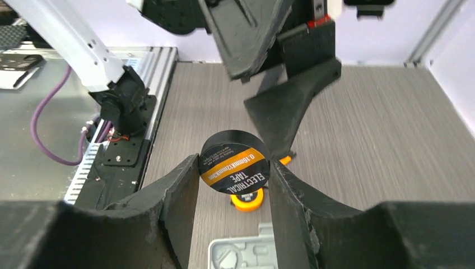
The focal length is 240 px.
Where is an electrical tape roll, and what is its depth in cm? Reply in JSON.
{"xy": [233, 162], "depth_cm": 13.7}
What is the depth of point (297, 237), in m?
0.07
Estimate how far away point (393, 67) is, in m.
0.68
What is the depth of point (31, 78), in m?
0.65
